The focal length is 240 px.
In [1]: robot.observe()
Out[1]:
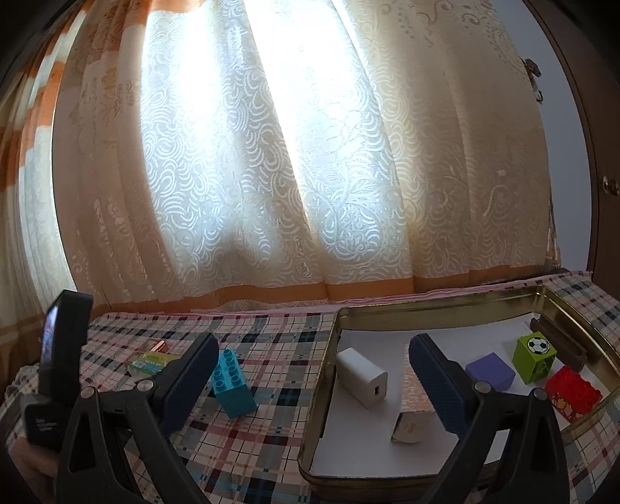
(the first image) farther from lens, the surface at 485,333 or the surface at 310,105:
The surface at 310,105.
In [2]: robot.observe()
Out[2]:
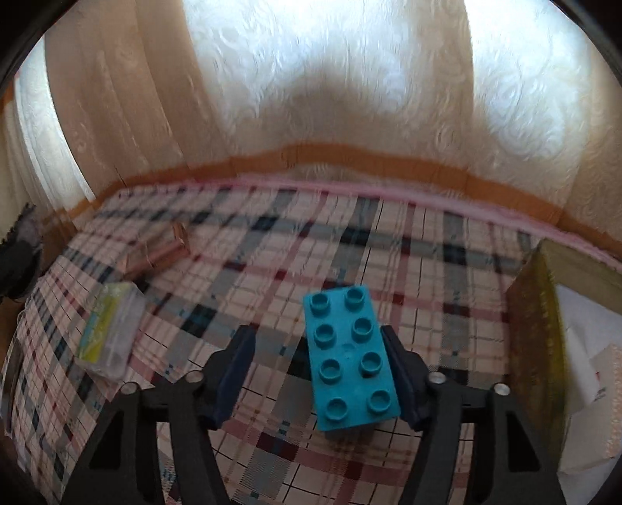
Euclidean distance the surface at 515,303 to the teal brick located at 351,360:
13 cm.
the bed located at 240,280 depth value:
17 cm.
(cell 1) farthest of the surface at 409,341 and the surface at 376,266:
The surface at 376,266.
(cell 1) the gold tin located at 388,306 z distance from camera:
26 cm.
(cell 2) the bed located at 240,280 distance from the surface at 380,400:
13 cm.
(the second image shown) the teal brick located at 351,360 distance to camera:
9 cm.
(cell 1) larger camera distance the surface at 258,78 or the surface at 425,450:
The surface at 258,78.
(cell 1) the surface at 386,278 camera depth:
37 cm.
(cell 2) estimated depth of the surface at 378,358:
8 cm.
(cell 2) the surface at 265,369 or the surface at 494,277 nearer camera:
The surface at 265,369.
